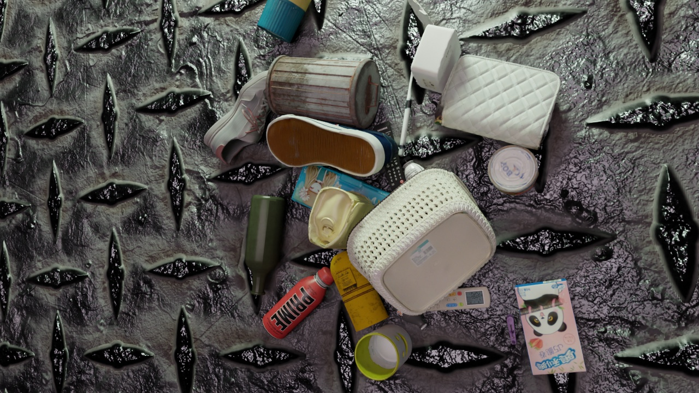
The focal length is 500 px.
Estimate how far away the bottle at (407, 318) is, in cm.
95.5
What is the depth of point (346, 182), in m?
0.993
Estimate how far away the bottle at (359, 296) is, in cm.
97.5
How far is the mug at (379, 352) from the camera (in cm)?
92.9
